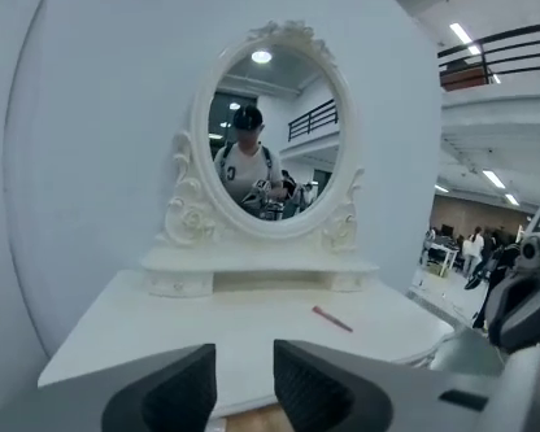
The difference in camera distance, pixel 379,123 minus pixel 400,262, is -179mm.
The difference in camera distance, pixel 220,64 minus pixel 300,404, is 428mm.
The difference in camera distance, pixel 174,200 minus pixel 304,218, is -152mm.
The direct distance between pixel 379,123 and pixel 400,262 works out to 662mm.
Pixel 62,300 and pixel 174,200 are 607mm apart.
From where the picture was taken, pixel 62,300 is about 445mm away.
